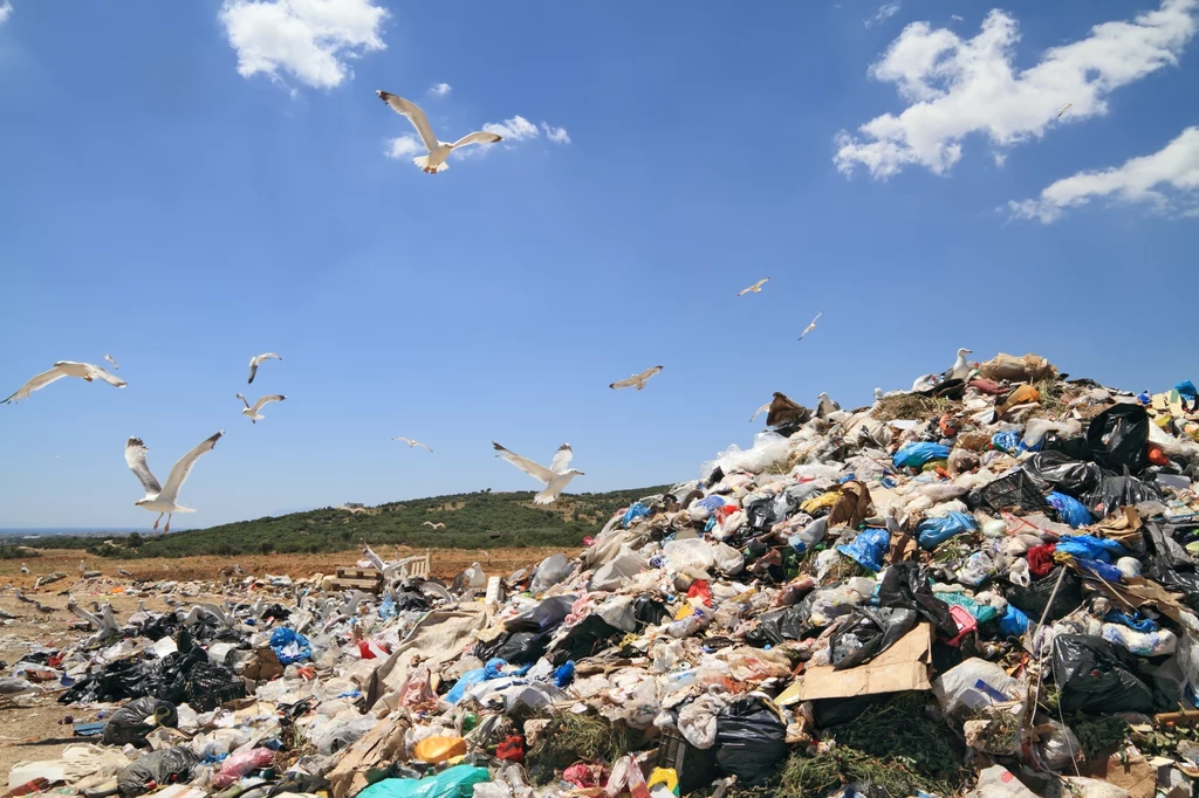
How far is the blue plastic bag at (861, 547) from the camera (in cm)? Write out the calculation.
Edge pixels: (838, 549), (888, 549)
Real span ≈ 35.0 cm
Span in the image = 888 - 838 = 50 px
Focal length ≈ 700 px
Distance = focal length · real span / span in the image = 700 · 35.0 / 50 = 490.0 cm
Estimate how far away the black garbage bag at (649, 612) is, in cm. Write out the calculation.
Edge pixels: (634, 612), (669, 612)
Real span ≈ 26.4 cm
Span in the image = 669 - 634 = 35 px
Distance = focal length · real span / span in the image = 700 · 26.4 / 35 = 528.0 cm
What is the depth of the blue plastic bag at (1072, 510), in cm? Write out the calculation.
Edge pixels: (1054, 491), (1082, 527)
Real span ≈ 31.3 cm
Span in the image = √((1082 - 1054)² + (527 - 491)²) = 46 px
Distance = focal length · real span / span in the image = 700 · 31.3 / 46 = 476.3 cm
